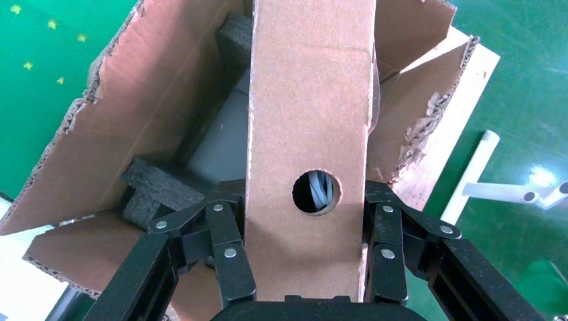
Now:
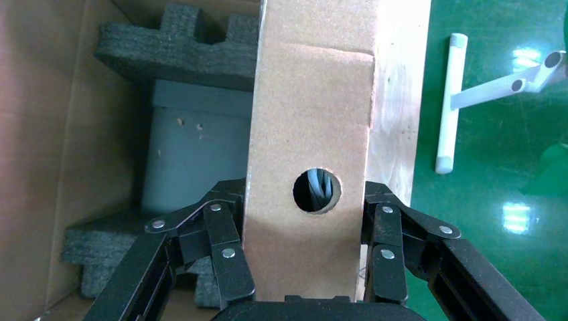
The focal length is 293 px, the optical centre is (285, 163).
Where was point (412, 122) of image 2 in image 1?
[424, 190]
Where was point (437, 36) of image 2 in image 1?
[474, 127]
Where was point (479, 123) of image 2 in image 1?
[481, 217]
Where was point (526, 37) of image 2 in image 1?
[550, 160]
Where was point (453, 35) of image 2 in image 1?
[488, 131]
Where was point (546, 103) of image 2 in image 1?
[547, 224]
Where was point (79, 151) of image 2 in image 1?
[170, 99]
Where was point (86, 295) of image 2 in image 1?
[125, 215]
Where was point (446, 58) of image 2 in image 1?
[474, 148]
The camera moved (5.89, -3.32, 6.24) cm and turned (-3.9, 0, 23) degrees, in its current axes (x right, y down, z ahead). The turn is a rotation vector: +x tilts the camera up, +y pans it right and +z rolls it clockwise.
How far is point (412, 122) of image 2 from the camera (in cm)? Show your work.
Same point in image 1: (424, 190)
Lens distortion: small
Without the rotation = (424, 190) rotated by (3.9, 0, -23) degrees = (420, 114)
Disparity in x = 420 - 412 = 8 px, too small to triangulate
Estimated depth ≈ 111.1 cm
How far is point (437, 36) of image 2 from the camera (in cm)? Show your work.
Same point in image 1: (474, 127)
Lens distortion: small
Without the rotation = (474, 127) rotated by (3.9, 0, -23) degrees = (444, 34)
Disparity in x = 444 - 437 = 7 px, too small to triangulate
Estimated depth ≈ 113.9 cm
